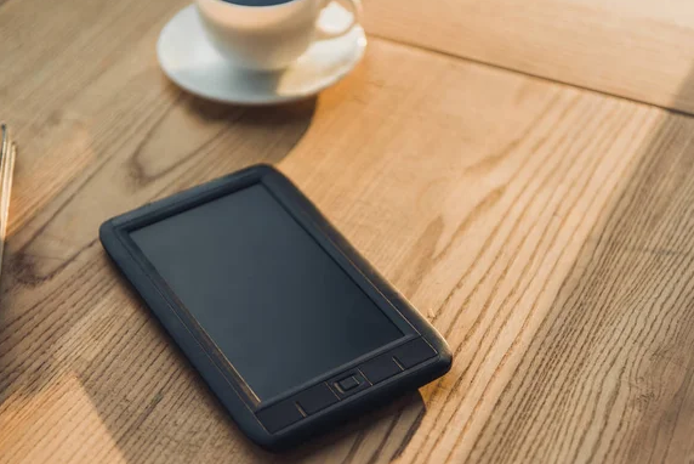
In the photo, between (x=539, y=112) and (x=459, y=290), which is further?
(x=539, y=112)

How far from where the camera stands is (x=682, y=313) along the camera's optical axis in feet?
2.24

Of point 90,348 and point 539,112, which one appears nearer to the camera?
point 90,348

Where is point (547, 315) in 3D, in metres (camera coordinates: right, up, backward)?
(0.17, -0.07, -0.68)

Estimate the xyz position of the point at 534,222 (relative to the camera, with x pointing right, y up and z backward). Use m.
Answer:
(0.18, 0.01, -0.76)

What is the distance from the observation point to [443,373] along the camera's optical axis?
2.04 feet

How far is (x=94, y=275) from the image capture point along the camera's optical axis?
2.32 feet

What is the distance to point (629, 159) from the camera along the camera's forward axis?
826mm

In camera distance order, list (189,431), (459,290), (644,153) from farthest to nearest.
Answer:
1. (644,153)
2. (459,290)
3. (189,431)

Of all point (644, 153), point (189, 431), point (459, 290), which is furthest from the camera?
point (644, 153)

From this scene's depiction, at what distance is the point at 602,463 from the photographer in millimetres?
582

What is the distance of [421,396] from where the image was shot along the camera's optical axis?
62 cm

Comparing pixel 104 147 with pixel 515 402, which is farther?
pixel 104 147

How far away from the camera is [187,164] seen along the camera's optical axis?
2.68 ft

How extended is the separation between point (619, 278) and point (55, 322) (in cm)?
49

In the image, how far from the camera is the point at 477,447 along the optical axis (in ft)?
1.94

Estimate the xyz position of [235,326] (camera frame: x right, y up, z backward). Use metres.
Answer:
(-0.09, -0.07, -0.64)

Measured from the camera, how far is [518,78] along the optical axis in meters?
0.93

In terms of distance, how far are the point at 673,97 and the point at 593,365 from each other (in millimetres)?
397

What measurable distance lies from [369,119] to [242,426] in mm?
411

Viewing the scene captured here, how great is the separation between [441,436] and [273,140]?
38 cm

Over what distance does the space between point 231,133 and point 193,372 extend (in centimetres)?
31

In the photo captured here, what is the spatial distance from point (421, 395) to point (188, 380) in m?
0.18
